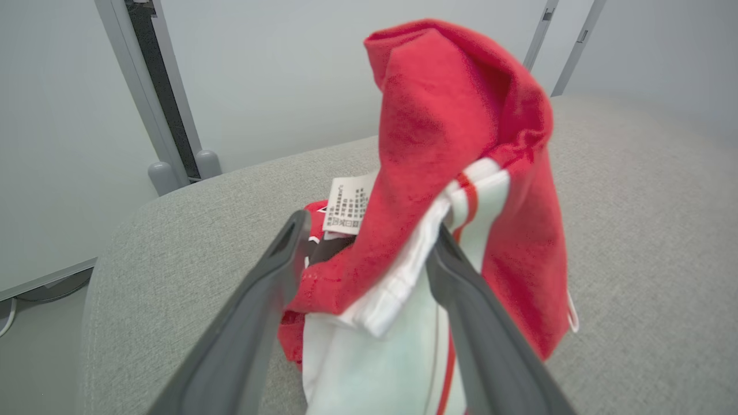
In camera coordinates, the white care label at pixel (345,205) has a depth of 12 cm.
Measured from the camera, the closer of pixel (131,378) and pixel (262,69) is pixel (131,378).
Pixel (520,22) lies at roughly 83 cm from the camera.
